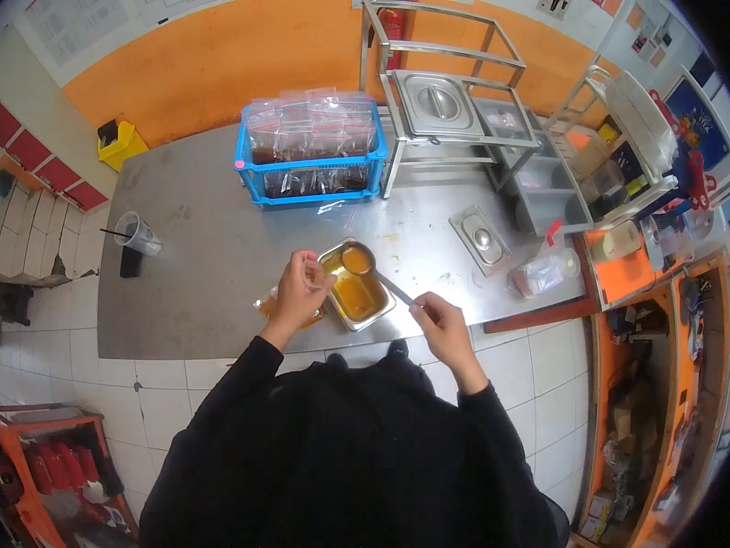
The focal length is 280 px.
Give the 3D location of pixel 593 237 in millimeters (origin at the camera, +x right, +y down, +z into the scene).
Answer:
(767, -118, 694)

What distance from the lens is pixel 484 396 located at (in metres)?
0.358

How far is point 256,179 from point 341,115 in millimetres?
257

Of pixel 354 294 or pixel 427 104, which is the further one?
pixel 354 294

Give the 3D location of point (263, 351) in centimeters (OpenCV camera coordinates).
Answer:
(-15.8, 12.3, 41.0)

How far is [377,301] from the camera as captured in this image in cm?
62.7

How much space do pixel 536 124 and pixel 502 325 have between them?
904 millimetres

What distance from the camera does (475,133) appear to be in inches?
19.24

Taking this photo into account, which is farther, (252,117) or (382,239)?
(382,239)

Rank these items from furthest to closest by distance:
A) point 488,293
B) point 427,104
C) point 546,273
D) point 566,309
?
1. point 566,309
2. point 488,293
3. point 546,273
4. point 427,104

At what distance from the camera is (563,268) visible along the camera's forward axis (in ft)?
2.031

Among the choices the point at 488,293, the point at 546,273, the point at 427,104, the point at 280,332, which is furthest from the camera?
the point at 488,293

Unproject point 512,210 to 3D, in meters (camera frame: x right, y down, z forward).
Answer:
(0.432, -0.181, 0.719)

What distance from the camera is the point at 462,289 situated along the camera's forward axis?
656 millimetres

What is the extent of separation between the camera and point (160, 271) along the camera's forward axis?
59.7 centimetres

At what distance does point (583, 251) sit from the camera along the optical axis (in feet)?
2.282

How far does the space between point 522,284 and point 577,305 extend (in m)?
0.425

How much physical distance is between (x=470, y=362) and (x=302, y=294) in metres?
0.269

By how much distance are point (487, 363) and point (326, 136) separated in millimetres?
1453

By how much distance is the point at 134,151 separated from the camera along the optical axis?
1.340 meters

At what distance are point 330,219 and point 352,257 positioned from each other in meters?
0.298

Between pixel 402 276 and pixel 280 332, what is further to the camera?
pixel 402 276

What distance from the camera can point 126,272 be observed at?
0.573m
